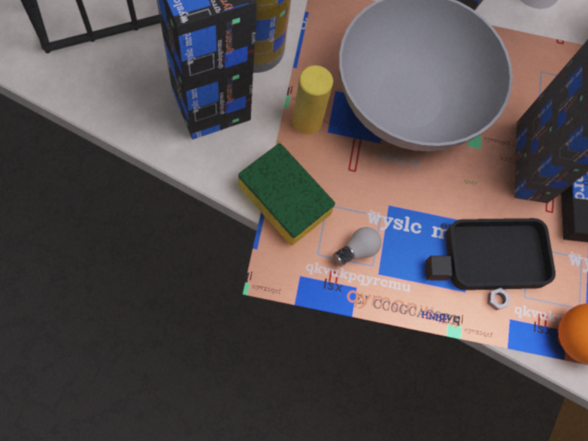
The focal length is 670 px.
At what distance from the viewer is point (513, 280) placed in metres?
0.708

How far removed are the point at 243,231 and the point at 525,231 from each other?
36.01 inches

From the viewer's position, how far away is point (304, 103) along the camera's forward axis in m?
0.683

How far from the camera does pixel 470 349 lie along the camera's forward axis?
151.9 cm

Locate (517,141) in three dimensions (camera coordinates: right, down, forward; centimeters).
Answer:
(25.2, -8.9, 75.9)

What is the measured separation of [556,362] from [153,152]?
0.473 metres

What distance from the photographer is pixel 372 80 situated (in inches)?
30.19

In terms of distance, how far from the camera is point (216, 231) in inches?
61.37

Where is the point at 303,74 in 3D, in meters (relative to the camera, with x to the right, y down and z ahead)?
(0.009, -0.145, 0.667)

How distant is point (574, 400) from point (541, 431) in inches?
33.83

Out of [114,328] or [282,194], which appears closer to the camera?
[282,194]

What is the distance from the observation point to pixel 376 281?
0.698 meters

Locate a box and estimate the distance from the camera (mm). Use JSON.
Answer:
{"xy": [210, 56], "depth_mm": 596}

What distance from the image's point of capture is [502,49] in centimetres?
71.7

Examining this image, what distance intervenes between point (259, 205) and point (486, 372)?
0.998 meters

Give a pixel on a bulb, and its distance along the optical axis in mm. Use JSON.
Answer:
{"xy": [359, 246], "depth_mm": 680}

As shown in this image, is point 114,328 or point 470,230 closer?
point 470,230

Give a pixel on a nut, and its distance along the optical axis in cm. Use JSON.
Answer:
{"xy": [502, 295], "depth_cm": 69.9}

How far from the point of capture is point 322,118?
0.727 metres

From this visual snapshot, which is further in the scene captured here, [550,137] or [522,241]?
[522,241]

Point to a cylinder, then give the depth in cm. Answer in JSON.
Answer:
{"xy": [311, 99], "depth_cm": 67.1}
